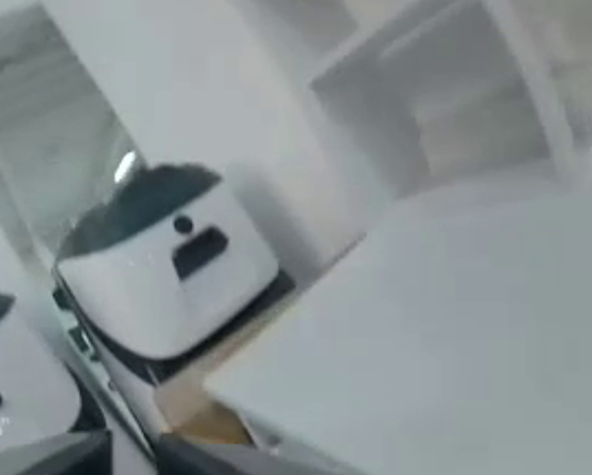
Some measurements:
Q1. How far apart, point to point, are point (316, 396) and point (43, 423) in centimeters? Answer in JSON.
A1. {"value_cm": 63.2}

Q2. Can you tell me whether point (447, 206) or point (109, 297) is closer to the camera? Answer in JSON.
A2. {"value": "point (447, 206)"}

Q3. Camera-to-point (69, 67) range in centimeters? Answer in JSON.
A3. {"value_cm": 211.3}

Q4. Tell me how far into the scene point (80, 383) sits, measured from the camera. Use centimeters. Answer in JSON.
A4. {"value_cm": 67.0}

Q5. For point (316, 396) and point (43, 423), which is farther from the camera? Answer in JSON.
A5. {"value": "point (43, 423)"}

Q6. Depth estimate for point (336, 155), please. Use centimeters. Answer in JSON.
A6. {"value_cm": 54.3}

